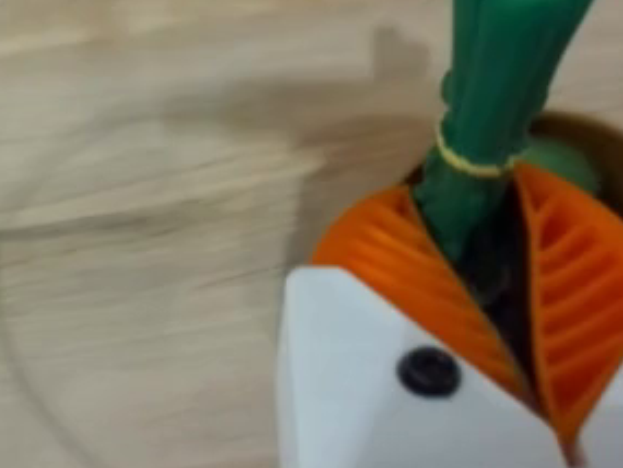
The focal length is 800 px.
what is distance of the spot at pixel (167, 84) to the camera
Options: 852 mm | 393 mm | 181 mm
393 mm
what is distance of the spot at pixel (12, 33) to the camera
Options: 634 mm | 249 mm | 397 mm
397 mm
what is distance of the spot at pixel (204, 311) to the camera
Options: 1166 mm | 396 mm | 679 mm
396 mm
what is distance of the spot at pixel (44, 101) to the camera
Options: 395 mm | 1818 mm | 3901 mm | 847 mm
395 mm
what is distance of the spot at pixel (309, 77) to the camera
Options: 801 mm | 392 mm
392 mm
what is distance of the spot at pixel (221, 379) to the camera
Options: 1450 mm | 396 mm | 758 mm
396 mm
